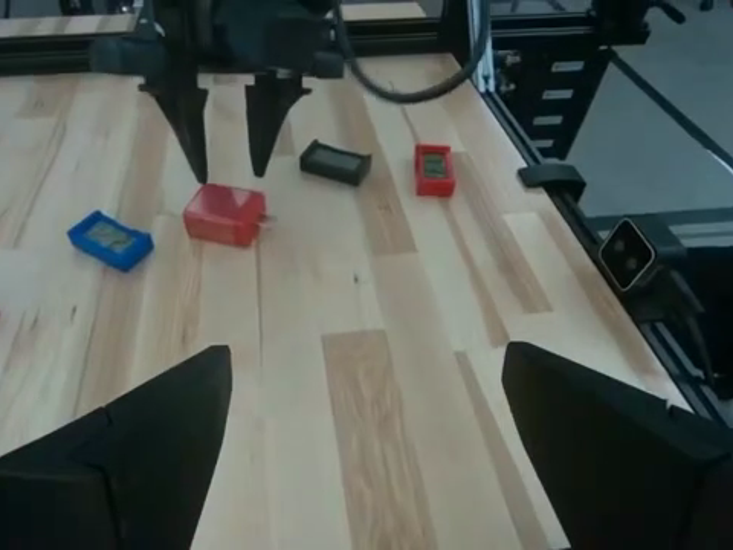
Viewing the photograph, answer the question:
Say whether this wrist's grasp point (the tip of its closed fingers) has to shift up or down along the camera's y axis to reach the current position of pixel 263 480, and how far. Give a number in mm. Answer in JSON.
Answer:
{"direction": "down", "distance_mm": 102}

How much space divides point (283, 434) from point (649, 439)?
0.889 ft

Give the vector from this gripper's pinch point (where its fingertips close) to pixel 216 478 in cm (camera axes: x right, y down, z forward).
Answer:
(-9.2, 10.2, 17.8)

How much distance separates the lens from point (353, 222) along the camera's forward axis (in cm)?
45.2

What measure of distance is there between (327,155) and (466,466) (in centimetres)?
31.9

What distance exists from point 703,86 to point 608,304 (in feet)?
9.361

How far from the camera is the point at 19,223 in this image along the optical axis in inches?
16.71

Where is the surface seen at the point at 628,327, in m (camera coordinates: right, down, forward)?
(0.198, 0.040, 0.390)

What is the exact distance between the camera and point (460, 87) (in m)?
0.638

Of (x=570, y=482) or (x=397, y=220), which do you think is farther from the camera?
(x=397, y=220)

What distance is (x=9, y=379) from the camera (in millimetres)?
320

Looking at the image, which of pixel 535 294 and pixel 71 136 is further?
pixel 71 136

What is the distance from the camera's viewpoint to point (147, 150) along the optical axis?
20.13 inches

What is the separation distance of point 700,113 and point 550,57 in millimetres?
2165

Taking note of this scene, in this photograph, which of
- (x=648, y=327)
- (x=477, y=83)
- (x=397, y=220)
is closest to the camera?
(x=648, y=327)

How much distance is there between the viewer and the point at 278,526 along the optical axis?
0.896ft

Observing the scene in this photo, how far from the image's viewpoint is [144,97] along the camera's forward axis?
586 millimetres

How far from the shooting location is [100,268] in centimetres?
39.4

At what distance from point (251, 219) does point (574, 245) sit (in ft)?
0.929

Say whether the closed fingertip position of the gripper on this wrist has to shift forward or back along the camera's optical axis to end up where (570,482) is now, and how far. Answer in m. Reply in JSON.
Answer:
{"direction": "back", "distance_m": 0.024}

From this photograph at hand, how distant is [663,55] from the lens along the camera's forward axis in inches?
112.89

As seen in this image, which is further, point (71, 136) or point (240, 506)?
point (71, 136)

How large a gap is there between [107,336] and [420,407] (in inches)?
9.11

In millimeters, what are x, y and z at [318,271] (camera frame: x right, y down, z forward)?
(-41, -3, 409)

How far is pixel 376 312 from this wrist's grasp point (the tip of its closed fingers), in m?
0.273

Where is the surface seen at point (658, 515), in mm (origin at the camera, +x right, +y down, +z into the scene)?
(38, 32, 67)

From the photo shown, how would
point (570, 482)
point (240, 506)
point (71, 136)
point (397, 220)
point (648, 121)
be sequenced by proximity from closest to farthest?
point (570, 482) < point (240, 506) < point (397, 220) < point (71, 136) < point (648, 121)
